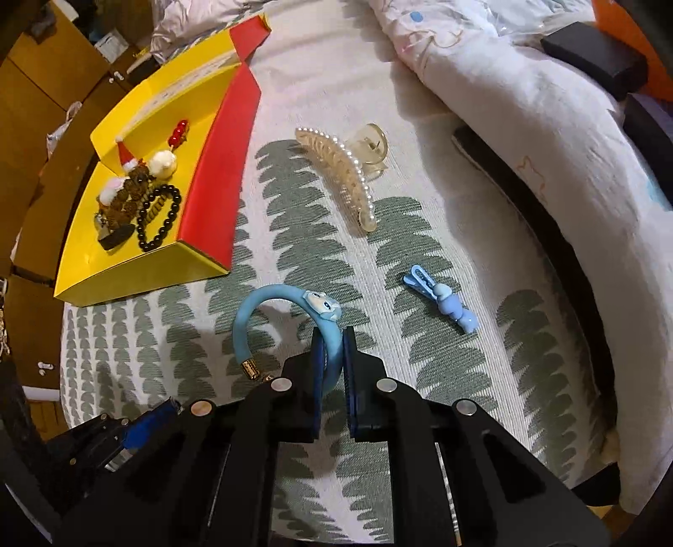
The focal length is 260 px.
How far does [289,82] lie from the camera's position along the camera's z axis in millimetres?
262

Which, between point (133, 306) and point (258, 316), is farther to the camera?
point (133, 306)

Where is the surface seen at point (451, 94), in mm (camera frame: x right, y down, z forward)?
(101, -149, 166)

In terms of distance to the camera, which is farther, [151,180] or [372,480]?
[151,180]

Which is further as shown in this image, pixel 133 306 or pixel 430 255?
pixel 133 306

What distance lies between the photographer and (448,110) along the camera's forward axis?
0.198 meters

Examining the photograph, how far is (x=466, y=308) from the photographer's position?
152mm

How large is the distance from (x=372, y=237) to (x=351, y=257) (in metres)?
0.020

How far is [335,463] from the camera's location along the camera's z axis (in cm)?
13.7

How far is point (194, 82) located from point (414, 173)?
1.089 feet

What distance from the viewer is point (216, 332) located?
0.180 metres

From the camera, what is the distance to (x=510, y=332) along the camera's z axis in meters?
0.140

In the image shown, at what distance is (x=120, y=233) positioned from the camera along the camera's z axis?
0.753ft

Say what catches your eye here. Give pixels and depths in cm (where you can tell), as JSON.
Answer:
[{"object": "blue bangle", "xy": [286, 320]}, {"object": "patterned cloth", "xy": [295, 253], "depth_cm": 18.1}]

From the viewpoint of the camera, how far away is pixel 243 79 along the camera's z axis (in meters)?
0.220

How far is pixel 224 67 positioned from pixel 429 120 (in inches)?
10.70

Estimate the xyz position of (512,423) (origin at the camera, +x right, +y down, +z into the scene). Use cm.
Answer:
(11.6, 9.8, 11.6)

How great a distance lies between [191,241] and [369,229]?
11.2 cm
